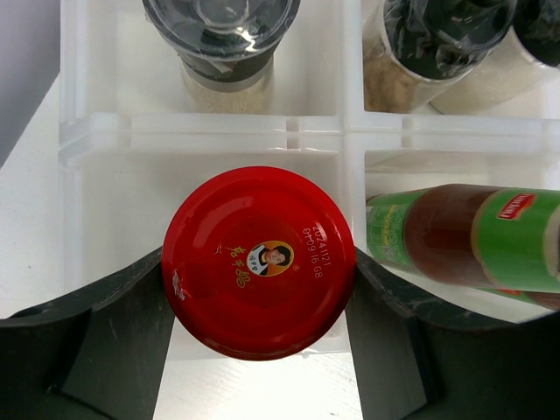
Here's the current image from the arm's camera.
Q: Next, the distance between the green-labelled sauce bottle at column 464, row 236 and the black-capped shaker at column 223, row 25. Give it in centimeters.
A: 12.8 centimetres
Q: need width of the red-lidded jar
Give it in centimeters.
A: 6.6 centimetres
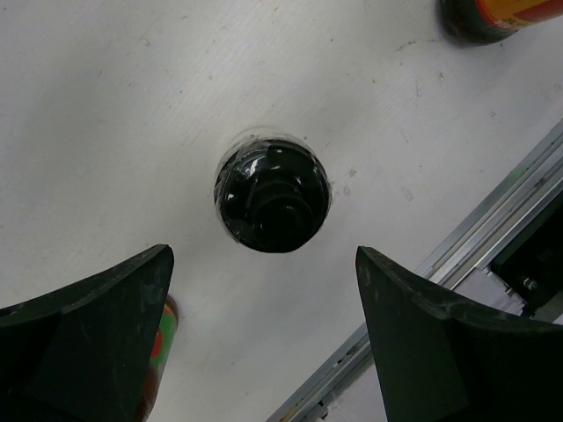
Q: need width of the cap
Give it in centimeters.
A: 5.4 centimetres
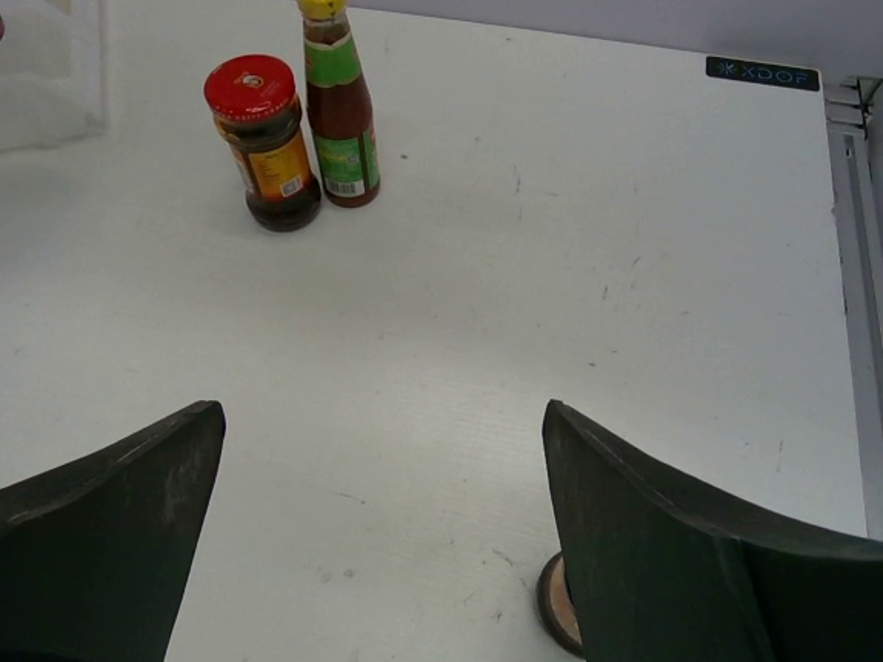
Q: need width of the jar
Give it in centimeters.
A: 5.6 centimetres
